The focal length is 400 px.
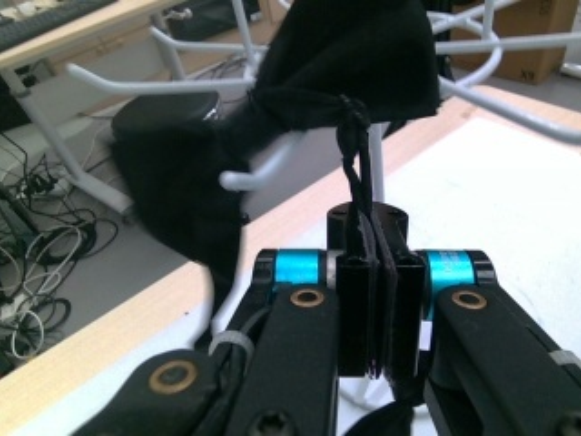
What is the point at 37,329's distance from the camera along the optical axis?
1185mm

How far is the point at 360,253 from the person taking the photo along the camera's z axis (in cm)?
8.9

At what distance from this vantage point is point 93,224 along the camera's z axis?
151.2cm

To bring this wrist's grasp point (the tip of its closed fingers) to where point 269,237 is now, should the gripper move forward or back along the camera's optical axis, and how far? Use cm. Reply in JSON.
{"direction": "forward", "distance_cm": 29.4}

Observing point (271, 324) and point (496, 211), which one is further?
point (496, 211)

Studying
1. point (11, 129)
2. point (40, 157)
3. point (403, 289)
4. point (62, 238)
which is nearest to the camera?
point (403, 289)

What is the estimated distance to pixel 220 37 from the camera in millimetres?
2450

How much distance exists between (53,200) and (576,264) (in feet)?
5.97

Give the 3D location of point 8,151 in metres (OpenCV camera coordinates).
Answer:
(-1.359, -0.321, 2.022)

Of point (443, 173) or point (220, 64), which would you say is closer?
point (443, 173)

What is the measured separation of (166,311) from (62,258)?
1.24 meters

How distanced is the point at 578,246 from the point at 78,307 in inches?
51.65

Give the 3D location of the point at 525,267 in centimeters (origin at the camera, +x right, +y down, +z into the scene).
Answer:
(18.9, 4.0, 30.0)

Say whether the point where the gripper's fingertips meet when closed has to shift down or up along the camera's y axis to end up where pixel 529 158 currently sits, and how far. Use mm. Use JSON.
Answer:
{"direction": "up", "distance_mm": 69}

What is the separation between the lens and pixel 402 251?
87 mm

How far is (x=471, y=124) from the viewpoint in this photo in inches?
17.86

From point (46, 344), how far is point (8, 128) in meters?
1.58

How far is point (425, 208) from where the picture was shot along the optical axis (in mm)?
370

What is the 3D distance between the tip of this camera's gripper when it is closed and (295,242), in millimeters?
262

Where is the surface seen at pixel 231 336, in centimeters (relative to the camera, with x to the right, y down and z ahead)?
(-1.0, 2.1, 7.0)

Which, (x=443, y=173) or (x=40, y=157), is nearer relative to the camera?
(x=443, y=173)

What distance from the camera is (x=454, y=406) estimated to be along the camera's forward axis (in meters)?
0.07

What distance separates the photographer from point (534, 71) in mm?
1708

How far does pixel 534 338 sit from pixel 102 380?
32.1 centimetres

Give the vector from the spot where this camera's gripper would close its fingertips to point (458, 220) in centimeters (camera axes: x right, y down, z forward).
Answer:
(13.5, -0.5, 23.8)

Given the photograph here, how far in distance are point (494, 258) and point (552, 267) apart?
4.3 cm

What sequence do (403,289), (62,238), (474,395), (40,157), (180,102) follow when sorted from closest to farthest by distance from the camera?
(474,395), (403,289), (180,102), (62,238), (40,157)
